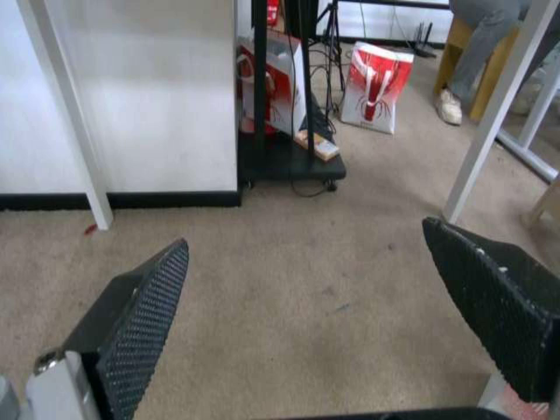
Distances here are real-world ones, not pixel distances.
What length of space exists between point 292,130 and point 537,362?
43.61 inches

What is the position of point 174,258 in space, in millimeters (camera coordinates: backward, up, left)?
(-101, -12, 39)

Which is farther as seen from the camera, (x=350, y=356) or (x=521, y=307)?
(x=350, y=356)

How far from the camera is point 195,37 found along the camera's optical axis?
0.742 metres

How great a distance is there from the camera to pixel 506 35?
1559 mm

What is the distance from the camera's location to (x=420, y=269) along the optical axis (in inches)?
34.86

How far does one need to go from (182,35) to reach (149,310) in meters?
0.786

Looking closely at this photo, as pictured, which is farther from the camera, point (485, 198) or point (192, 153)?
point (485, 198)

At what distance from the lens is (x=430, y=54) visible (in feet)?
8.748

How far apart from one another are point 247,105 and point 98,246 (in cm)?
64.8

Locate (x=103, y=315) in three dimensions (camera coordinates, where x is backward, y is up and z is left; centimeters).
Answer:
(-7.6, -2.0, 4.9)

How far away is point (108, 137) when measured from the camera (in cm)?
83.9

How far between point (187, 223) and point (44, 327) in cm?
41.3

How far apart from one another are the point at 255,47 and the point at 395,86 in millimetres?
805

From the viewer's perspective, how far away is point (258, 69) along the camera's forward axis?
91.8 cm

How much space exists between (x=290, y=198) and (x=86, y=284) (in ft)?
2.189

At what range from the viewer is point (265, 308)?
0.745m

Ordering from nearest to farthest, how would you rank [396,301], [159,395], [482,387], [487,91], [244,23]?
[159,395] → [482,387] → [396,301] → [244,23] → [487,91]

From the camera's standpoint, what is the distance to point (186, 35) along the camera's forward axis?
738mm

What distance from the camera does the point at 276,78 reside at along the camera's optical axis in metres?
0.998

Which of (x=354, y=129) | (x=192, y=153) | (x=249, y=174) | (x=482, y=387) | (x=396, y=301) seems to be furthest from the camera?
(x=354, y=129)

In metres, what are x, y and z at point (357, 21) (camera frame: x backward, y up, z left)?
(-2.668, 1.385, -0.711)

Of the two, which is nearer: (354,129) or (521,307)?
(521,307)
